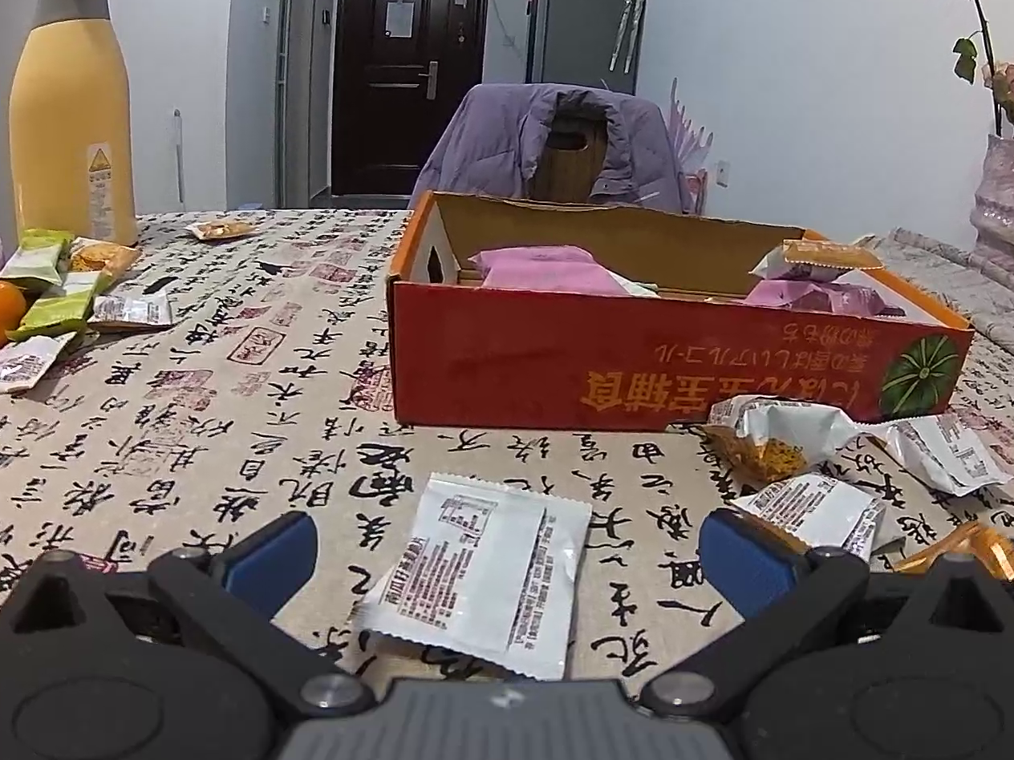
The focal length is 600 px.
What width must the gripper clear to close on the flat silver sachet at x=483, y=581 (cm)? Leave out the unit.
5.5

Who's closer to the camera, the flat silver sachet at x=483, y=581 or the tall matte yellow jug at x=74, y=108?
flat silver sachet

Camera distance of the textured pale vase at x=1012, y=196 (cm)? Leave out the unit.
58.1

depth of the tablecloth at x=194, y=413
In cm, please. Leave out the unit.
26.6

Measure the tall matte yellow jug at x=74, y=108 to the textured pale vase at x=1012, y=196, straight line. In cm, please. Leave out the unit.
110.8

